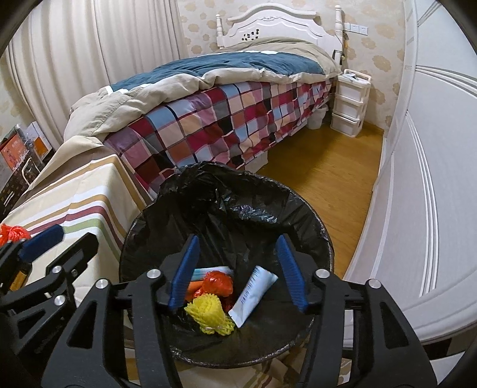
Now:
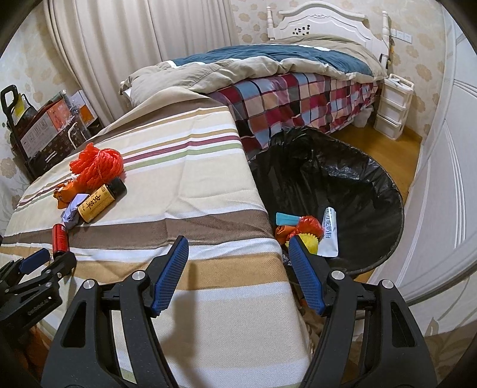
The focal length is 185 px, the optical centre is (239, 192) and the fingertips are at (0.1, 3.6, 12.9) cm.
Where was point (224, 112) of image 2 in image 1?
[107, 165]
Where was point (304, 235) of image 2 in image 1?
[207, 296]
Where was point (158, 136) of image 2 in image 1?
[57, 200]
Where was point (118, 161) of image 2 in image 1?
[22, 239]
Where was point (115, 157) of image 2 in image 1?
[20, 235]
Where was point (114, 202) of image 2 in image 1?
[25, 280]
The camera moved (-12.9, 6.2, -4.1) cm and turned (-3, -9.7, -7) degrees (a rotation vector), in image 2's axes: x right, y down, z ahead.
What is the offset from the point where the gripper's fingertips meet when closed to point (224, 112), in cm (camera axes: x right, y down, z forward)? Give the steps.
Same point in image 1: (107, 165)
Lens distortion: too large to triangulate
Estimated depth ≈ 29.9 cm
Right of the camera ≈ -2.6 cm
Down from the camera ≈ -14.0 cm
From the fingertips = (right, down, depth) − fingertips = (-2.6, -14.0, 29.9) − (0.1, 3.6, 12.9) = (-2.7, -17.6, 17.0) cm
Would closing now pinch that exact spot? no
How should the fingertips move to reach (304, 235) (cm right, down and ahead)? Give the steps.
Same point in image 1: (207, 296)
Lens distortion: too large to triangulate
Estimated depth ≈ 28.0 cm
Right of the camera ≈ 10.7 cm
Down from the camera ≈ 7.0 cm
From the fingertips = (right, down, depth) − fingertips = (10.7, 7.0, 28.0) − (0.1, 3.6, 12.9) = (10.6, 3.4, 15.1) cm
Would closing now pinch that exact spot? no
